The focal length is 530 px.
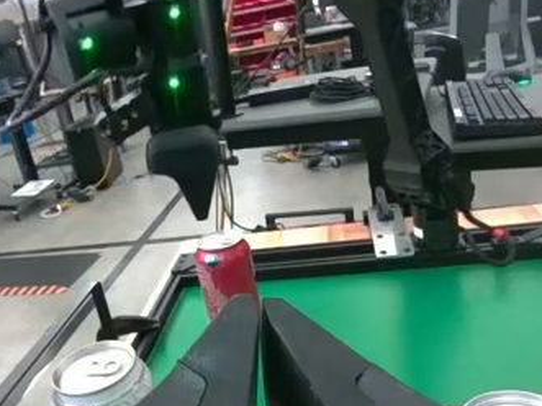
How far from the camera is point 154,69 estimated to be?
47.4cm

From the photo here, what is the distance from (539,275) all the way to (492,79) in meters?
0.824

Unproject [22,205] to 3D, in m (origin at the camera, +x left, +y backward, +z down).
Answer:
(2.028, -4.118, 0.017)

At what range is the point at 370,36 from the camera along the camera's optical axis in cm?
61.4

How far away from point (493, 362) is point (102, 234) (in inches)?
127.45

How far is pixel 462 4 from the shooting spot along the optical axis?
3470mm

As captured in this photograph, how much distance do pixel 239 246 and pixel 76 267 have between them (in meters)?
2.716

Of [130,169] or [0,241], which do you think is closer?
[0,241]

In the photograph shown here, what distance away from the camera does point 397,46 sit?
615 millimetres

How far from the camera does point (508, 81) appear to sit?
1.321m

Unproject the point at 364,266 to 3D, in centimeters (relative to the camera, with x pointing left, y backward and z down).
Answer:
(-12.5, -74.2, 8.7)

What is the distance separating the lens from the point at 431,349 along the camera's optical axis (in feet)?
1.842

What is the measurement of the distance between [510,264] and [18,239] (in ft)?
11.757

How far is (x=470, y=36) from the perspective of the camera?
140.95 inches

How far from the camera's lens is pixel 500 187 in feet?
10.075

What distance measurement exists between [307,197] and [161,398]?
3360 mm

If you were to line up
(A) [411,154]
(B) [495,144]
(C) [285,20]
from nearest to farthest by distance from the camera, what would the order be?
(A) [411,154], (B) [495,144], (C) [285,20]

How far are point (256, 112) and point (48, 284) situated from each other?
2.173 meters

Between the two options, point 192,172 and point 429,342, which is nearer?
point 192,172

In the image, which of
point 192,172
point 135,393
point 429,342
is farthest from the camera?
point 429,342

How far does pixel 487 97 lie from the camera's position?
1.196 meters

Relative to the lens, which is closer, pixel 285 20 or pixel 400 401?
pixel 400 401

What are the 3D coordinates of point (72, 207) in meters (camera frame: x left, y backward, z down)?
(1.586, -4.094, 0.031)
